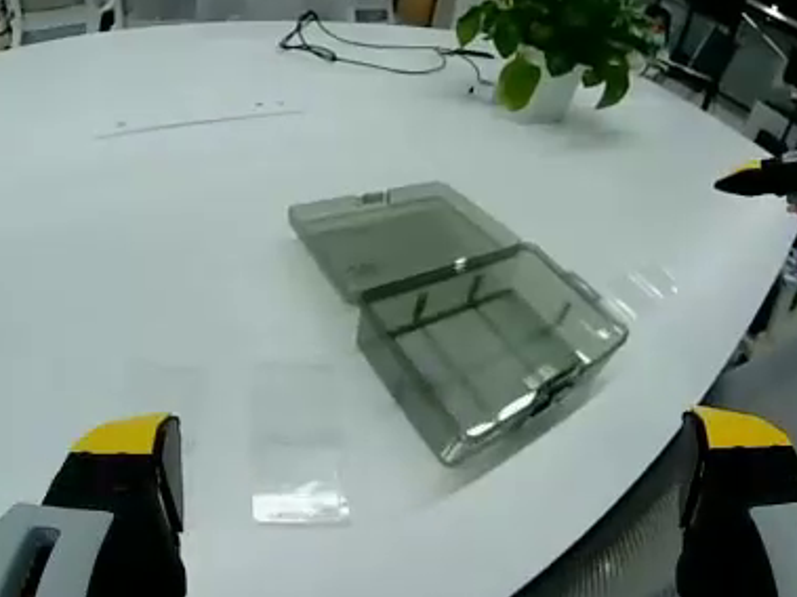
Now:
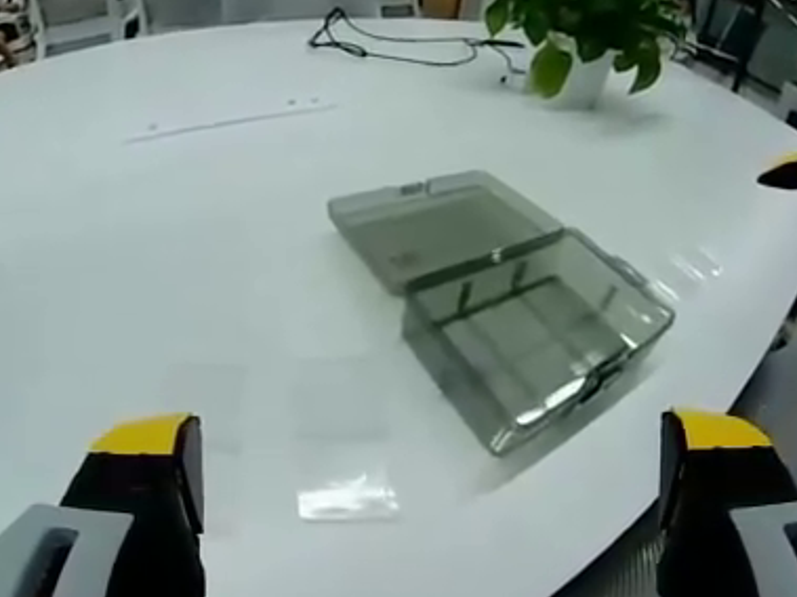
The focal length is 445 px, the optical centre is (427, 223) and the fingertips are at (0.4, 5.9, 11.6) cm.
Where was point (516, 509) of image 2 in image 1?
[466, 519]
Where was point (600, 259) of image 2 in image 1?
[556, 274]
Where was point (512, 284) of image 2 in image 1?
[467, 297]
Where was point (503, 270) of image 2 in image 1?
[459, 282]
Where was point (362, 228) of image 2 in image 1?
[322, 235]
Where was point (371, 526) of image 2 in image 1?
[323, 531]
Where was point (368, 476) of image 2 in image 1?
[321, 481]
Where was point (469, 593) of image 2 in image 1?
out of view
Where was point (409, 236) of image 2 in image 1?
[368, 245]
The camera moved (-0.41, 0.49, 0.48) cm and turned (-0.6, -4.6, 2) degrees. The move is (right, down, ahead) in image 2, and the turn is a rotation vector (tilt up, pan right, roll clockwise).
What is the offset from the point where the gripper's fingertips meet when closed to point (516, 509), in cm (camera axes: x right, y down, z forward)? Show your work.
In image 1: (466, 519)
Lens distortion: too large to triangulate
Estimated depth ~ 20.1 cm
Right of the camera ~ 4.8 cm
Down from the camera ~ 15.5 cm
Offset = (right, down, depth) - fingertips = (4.8, 15.5, 20.1) - (0.4, 5.9, 11.6) = (4.4, 9.6, 8.5) cm
Between the fingers? no
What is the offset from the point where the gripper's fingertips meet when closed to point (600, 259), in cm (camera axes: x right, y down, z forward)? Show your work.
In image 1: (556, 274)
Lens distortion: small
Corrected for the turn = (556, 274) rotated by (0.6, 4.6, -2) degrees = (597, 265)
Shift in y = 265 - 259 = 6 px, too small to triangulate
Estimated depth ~ 32.3 cm
Right of the camera ~ 13.3 cm
Down from the camera ~ 2.7 cm
Offset = (right, down, depth) - fingertips = (13.3, 2.7, 32.3) - (0.4, 5.9, 11.6) = (12.9, -3.2, 20.7) cm
Between the fingers? no
